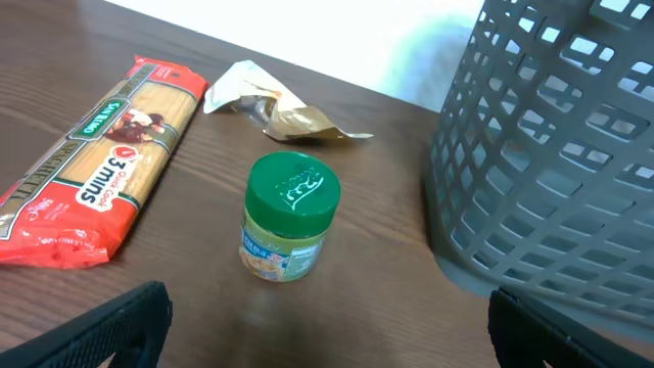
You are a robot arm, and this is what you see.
**Right or left: which way would the long red pasta packet at 72,204 need to move to be horizontally centred in the frame?**
Right

**Are the robot's fingers to the left of the beige packet at 246,90? (Y/N)**
N

**To reach the beige packet at 246,90, which is stationary, would the long red pasta packet at 72,204 move closer to the camera or farther from the camera?**
Farther

